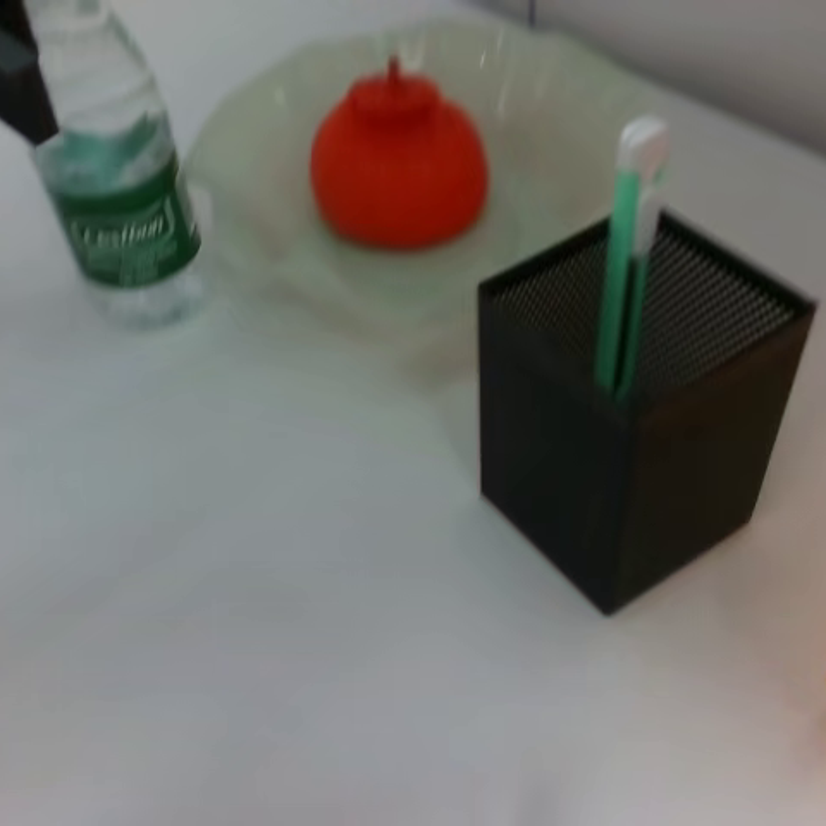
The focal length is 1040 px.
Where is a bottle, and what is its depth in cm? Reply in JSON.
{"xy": [110, 172], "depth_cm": 43.1}
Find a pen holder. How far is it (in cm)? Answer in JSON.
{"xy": [623, 491], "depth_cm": 31.1}
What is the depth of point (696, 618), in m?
0.357
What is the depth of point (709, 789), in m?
0.318
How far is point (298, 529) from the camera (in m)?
0.400
